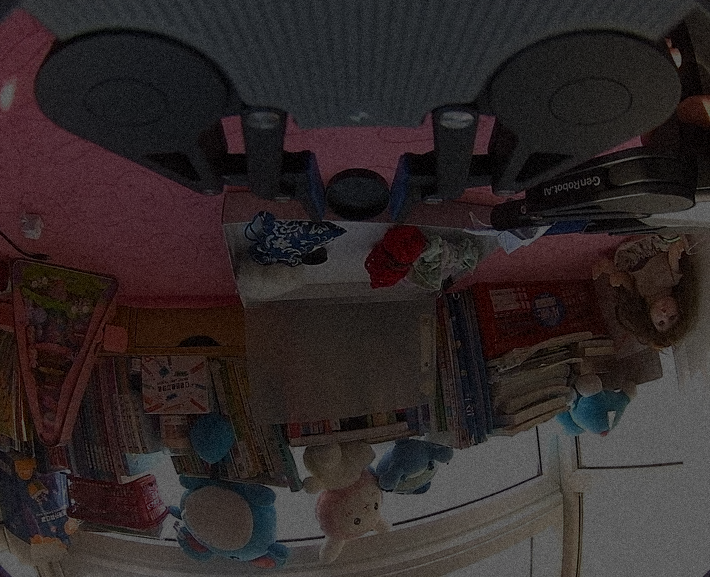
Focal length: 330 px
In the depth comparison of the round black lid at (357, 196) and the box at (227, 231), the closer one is the round black lid.
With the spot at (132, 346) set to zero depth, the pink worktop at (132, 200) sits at -7.9 inches.
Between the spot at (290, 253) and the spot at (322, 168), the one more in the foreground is the spot at (322, 168).
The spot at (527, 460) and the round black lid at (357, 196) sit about 37.5 inches from each other.
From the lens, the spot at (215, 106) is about 2.0 inches away.
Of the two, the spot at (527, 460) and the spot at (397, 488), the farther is the spot at (527, 460).
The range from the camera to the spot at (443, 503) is 27.1 inches.
